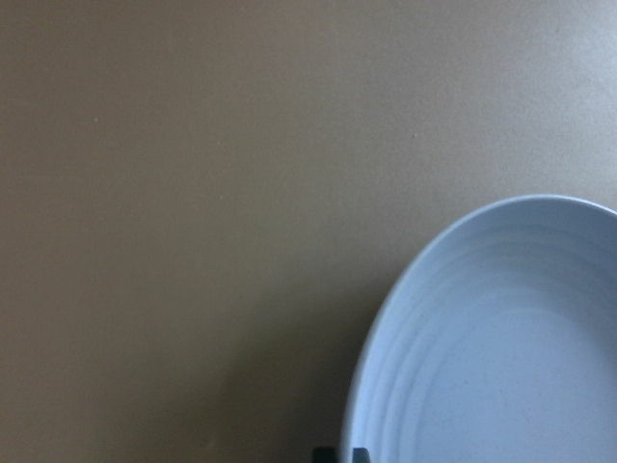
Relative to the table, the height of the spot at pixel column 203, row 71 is 0.0 inches.
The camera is 7.1 inches above the table.
